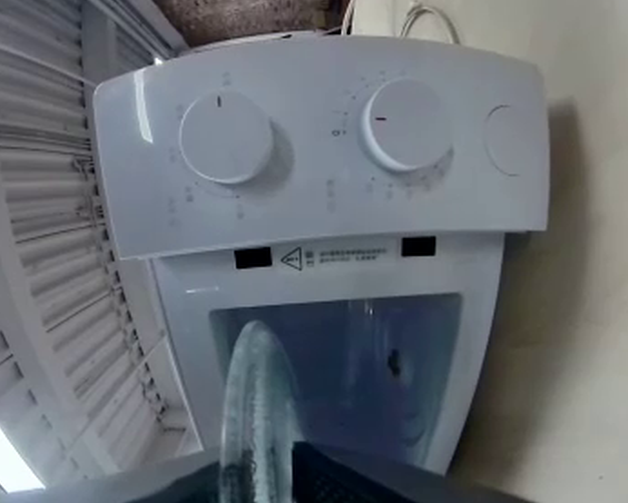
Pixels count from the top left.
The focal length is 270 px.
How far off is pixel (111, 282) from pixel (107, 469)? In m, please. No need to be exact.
1.7m

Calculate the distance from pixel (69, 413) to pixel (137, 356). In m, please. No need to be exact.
1.3m

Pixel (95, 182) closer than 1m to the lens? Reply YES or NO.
NO

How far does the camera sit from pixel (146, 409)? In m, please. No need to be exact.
2.4m

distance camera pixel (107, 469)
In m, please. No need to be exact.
1.3m

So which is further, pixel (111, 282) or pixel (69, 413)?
Pixel (111, 282)

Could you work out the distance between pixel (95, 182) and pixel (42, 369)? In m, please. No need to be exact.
1.9m

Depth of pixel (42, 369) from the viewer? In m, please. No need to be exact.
1.1m

